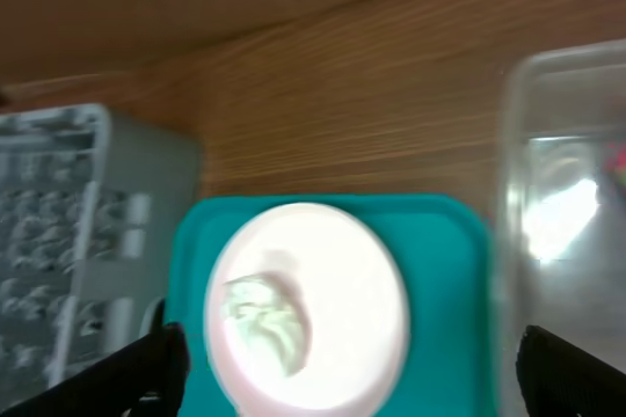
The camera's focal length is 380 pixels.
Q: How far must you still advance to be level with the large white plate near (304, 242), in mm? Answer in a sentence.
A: The forward distance from the fingertips along the approach axis to the large white plate near (304, 242) is 214 mm.
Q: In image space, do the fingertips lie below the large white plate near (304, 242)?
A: Yes.
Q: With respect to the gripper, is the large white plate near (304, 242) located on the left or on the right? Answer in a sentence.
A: The large white plate near (304, 242) lies to the gripper's left.
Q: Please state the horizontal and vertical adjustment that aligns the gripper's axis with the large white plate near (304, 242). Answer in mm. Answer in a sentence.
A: The alignment correction needed for the large white plate near (304, 242) in the gripper's own frame is 43 mm to the left and 94 mm down.
